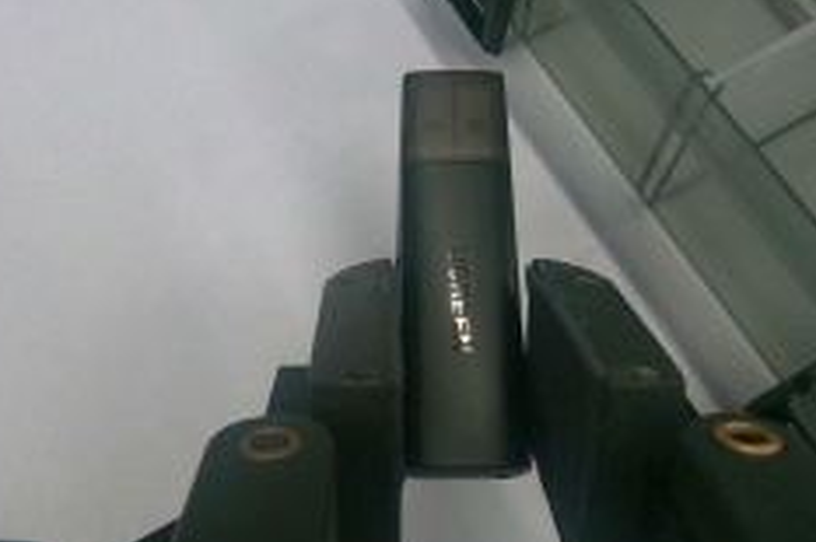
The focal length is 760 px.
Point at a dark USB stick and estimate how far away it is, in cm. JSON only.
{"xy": [457, 243], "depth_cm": 10.1}
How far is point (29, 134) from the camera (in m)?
0.170
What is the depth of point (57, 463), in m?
0.148
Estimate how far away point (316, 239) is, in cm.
16.0
